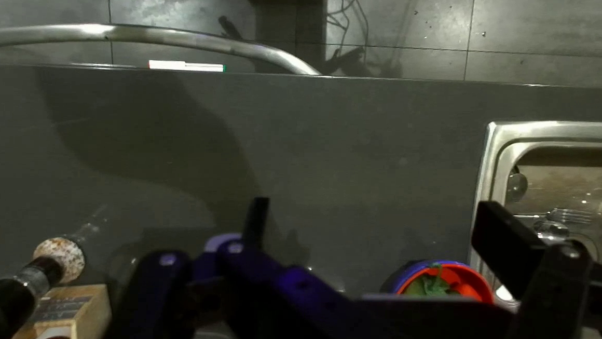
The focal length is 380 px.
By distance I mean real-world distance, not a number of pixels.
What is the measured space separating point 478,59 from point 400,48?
11.30 inches

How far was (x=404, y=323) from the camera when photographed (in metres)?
0.086

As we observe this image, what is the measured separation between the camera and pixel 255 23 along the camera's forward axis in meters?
1.278

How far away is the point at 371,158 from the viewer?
501 millimetres

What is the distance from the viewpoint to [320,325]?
0.078 meters

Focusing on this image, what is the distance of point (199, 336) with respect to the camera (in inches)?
21.63

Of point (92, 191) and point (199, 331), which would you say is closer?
point (92, 191)

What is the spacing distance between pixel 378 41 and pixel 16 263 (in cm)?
118.0

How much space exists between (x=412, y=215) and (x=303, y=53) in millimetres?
930

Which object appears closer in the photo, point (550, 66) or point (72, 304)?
point (72, 304)

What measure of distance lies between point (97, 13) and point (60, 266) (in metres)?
1.056

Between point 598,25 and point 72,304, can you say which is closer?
point 72,304

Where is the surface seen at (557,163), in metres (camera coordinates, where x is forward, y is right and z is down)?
(0.654, 0.443, -0.010)

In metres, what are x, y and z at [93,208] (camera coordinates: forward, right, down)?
(0.492, -0.266, 0.050)

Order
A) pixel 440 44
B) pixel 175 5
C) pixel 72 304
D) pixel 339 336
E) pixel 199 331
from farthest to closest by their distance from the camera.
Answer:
pixel 440 44 → pixel 175 5 → pixel 199 331 → pixel 72 304 → pixel 339 336

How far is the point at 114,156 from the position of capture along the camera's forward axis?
0.481 m

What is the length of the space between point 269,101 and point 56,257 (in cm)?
32.6

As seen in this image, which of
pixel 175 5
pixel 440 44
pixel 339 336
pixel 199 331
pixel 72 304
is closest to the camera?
pixel 339 336

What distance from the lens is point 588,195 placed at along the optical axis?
675 millimetres

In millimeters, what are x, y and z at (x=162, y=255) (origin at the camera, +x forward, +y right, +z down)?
(106, -39, 24)

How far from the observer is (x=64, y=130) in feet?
1.548

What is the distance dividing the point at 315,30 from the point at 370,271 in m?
0.981

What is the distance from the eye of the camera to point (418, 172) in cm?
50.8
